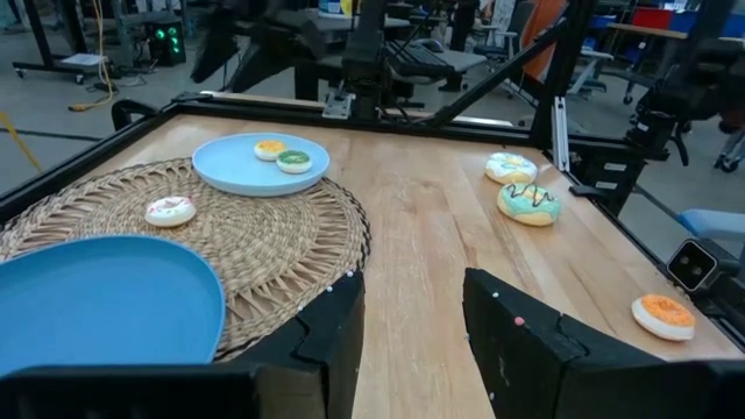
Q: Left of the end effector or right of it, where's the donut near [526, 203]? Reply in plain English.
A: Aligning the TCP with the donut near [526, 203] requires a shift to the right.
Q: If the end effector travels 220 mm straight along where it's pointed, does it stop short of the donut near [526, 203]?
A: yes
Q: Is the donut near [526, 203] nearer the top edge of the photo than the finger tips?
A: Yes.
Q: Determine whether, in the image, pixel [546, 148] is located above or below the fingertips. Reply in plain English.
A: In the image, pixel [546, 148] is above the fingertips.
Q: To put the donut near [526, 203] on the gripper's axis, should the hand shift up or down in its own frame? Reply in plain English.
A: To aim directly at the donut near [526, 203], the end effector must shift, in its own frame, down.
